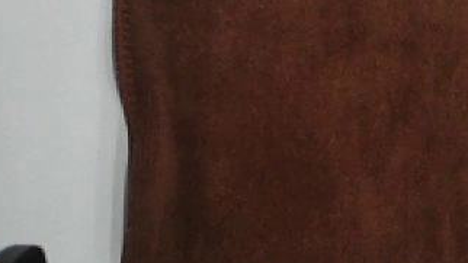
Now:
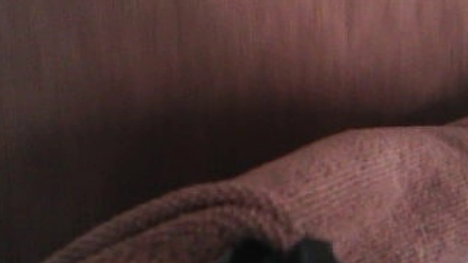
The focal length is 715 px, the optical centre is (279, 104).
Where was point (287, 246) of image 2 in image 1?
on the gripper
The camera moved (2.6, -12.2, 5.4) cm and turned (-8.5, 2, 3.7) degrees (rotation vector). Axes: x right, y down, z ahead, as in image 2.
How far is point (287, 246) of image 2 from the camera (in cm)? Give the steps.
In image 1: it moves with the camera, so can't triangulate
Estimated depth ~ 11.4 cm
